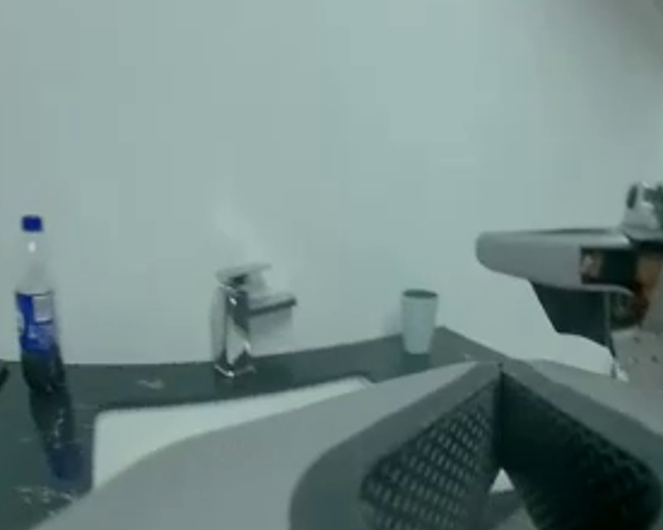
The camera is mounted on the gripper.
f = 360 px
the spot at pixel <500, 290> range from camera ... 1.103 m
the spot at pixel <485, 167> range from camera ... 0.999 m
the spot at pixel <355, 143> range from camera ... 0.821 m
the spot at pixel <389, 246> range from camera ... 0.908 m
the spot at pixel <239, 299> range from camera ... 0.727 m
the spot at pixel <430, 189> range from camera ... 0.931 m
